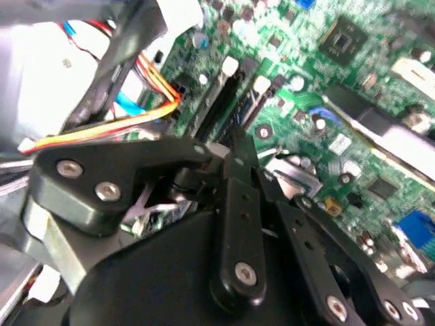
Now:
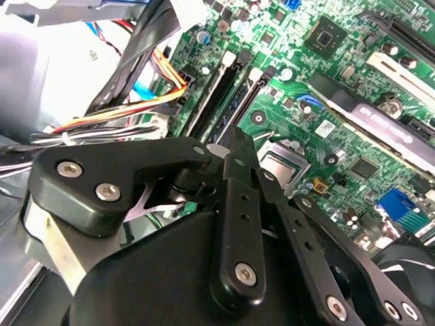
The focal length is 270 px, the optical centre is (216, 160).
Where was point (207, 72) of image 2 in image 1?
[205, 81]
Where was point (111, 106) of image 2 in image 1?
[90, 122]
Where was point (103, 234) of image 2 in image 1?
on the gripper
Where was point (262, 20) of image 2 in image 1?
[269, 19]
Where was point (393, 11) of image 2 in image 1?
[426, 10]
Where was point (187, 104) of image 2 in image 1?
[182, 117]
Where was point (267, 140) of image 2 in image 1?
[273, 158]
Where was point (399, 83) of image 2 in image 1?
[428, 94]
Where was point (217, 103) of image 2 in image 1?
[216, 116]
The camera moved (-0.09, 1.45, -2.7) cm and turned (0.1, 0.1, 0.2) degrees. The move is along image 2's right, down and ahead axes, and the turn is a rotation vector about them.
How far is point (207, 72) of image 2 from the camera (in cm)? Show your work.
Same point in image 1: (205, 81)
Lens distortion: small
Corrected for the turn = (205, 81) rotated by (-0.1, -0.1, -0.2) degrees = (204, 82)
Parallax in y = 82 - 72 = 10 px
Pixels from centre = 82 - 160 = -78 px
Depth = (focal length * move down - pixels from centre * move ahead) / parallax = (270 * 1.45 - (-78) * (-2.7)) / 10 = (391.5 - 210.6) / 10 = 180.9 / 10 = 18.1 cm
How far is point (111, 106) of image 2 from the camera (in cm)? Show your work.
Same point in image 1: (90, 122)
Lens distortion: small
Corrected for the turn = (90, 122) rotated by (-0.1, -0.1, -0.2) degrees = (89, 123)
Parallax in x = 89 - 111 = -22 px
Pixels from centre = 89 - 216 = -127 px
Depth = (focal length * move right - pixels from centre * move ahead) / parallax = (270 * (-0.09) - (-127) * (-2.7)) / (-22) = (-24.3 - 342.9) / (-22) = -367.2 / (-22) = 16.7 cm
